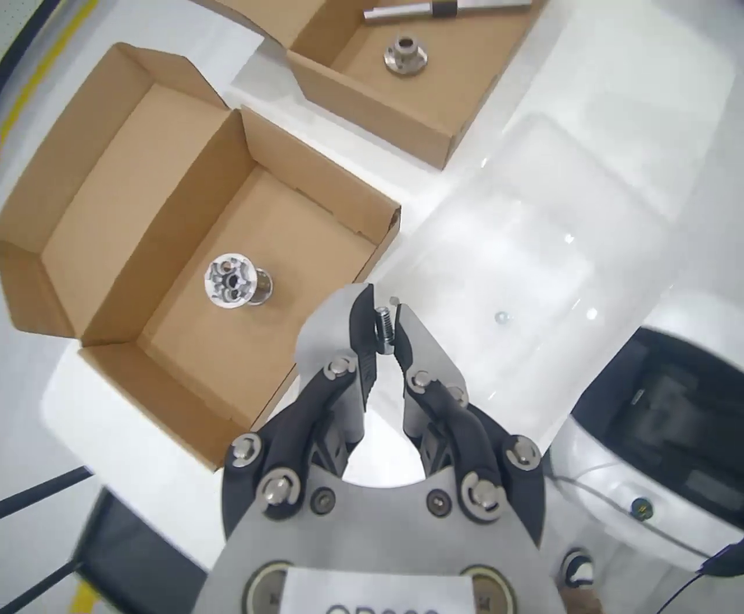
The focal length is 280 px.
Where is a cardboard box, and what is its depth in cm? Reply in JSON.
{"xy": [148, 179], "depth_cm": 34.9}
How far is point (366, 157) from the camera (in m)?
0.355
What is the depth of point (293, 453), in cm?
6.8
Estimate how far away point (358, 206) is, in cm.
29.6
